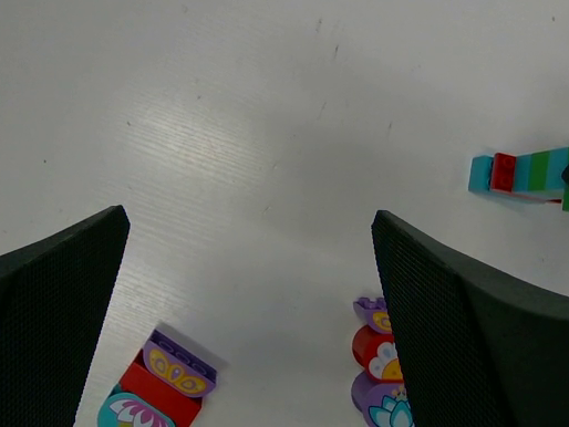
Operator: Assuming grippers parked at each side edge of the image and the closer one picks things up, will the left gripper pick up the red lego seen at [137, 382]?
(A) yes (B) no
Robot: A
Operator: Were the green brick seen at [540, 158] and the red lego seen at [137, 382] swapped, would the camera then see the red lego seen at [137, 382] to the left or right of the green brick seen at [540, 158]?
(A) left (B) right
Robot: B
